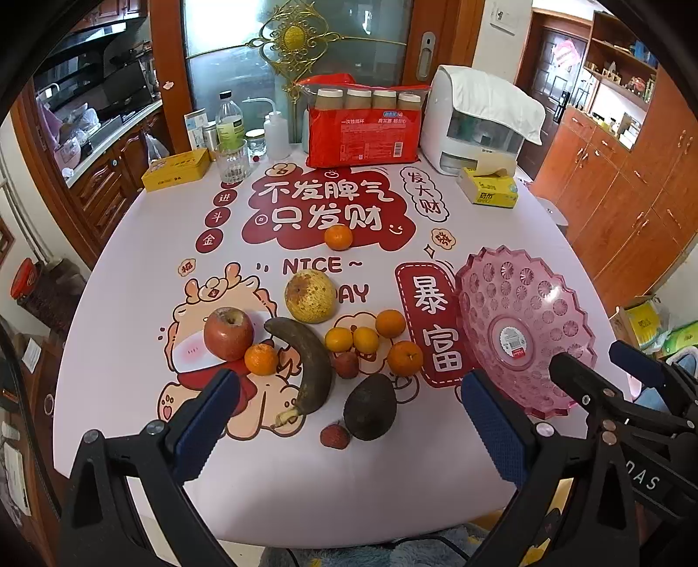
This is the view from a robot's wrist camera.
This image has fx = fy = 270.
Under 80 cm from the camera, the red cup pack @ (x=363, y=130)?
Yes
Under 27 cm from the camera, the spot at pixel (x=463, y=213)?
No
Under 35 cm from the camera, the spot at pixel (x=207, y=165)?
No
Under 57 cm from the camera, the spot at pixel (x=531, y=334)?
Yes
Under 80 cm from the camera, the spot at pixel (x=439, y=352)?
Yes
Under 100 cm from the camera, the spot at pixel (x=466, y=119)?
Yes
